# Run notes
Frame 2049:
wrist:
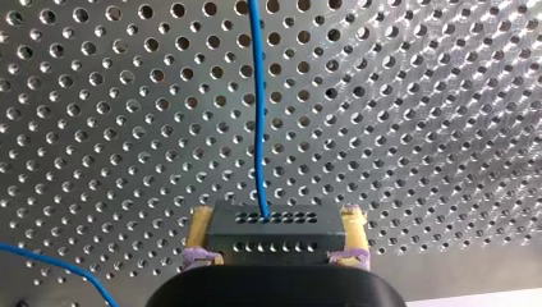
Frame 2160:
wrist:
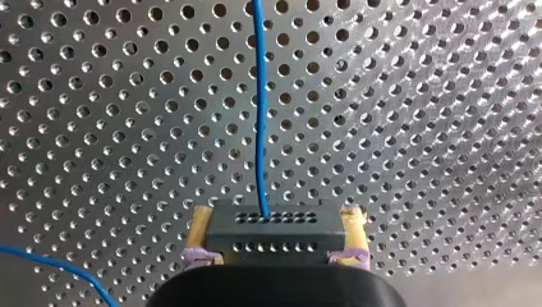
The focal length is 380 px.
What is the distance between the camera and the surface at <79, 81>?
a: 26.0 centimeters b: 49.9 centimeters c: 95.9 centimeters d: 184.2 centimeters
a
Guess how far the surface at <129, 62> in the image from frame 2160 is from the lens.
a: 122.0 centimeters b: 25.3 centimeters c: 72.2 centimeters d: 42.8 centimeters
b
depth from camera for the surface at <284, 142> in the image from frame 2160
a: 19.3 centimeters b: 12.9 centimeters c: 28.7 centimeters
c
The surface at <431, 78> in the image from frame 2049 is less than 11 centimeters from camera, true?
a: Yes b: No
b
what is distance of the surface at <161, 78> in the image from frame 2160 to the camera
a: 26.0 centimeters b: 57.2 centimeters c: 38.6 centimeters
a
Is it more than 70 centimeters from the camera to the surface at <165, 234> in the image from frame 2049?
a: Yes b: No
b
